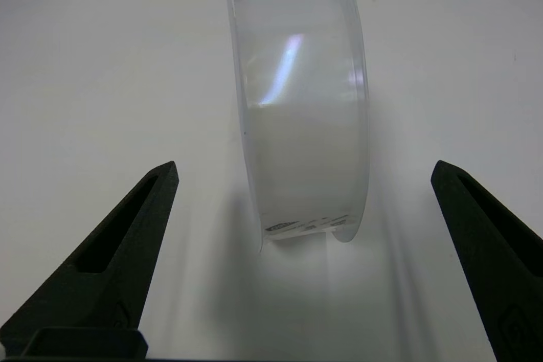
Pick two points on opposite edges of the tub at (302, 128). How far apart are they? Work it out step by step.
Actual size ≈ 3.6 cm
Edges: (241, 125), (368, 114)
Size in the image = √((368 - 241)² + (125 - 114)²) = 127 px
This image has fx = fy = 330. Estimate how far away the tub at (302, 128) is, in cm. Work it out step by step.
Depth = focal length × actual size / size in the image = 330 × 3.6 / 127 = 9.4 cm
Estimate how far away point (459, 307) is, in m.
0.16
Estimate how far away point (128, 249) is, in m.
0.08
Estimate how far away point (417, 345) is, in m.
0.15
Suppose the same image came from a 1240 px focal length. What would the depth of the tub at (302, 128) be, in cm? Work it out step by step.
Depth = focal length × actual size / size in the image = 1240 × 3.6 / 127 = 35.1 cm
